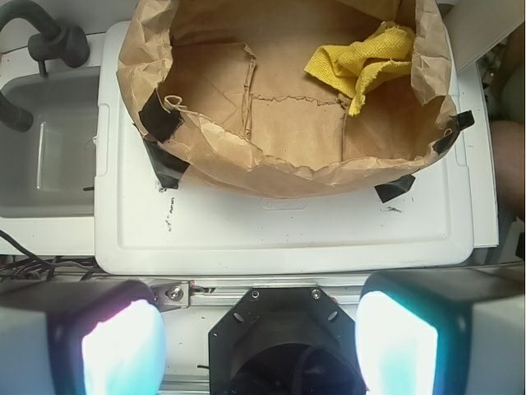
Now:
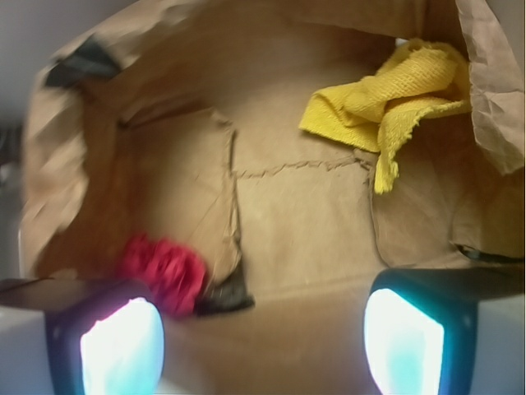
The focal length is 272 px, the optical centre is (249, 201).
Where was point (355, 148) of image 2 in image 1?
[339, 92]
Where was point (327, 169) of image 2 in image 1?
[317, 104]
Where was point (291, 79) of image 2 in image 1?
[303, 36]
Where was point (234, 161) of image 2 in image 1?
[252, 86]
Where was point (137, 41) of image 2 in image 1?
out of view
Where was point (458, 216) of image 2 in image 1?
[398, 148]
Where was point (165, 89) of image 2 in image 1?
[210, 21]
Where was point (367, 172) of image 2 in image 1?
[344, 110]
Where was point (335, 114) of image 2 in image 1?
[330, 65]
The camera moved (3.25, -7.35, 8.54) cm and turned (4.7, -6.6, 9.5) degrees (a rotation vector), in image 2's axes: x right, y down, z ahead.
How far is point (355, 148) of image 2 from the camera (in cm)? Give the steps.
Same point in image 1: (339, 92)
Lens distortion: small
With the camera's turn undone = (339, 92) rotated by (-4.7, 6.6, -9.5) degrees = (354, 97)
Shift in y = 97 - 148 = -51 px
Pixels from centre = 97 - 201 = -104 px
Depth = (focal length * move down - pixels from centre * move ahead) / shift = (272 * (-7.35) - (-104) * 8.54) / (-51) = (-1999.2 - (-888.16)) / (-51) = -1111.04 / (-51) = 21.8 cm
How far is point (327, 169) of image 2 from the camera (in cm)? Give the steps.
Same point in image 1: (317, 104)
Lens distortion: small
With the camera's turn undone = (317, 104) rotated by (-4.7, 6.6, -9.5) degrees = (333, 113)
Shift in y = 113 - 169 = -56 px
Pixels from centre = 113 - 201 = -88 px
Depth = (focal length * move down - pixels from centre * move ahead) / shift = (272 * (-7.35) - (-88) * 8.54) / (-56) = (-1999.2 - (-751.52)) / (-56) = -1247.68 / (-56) = 22.3 cm
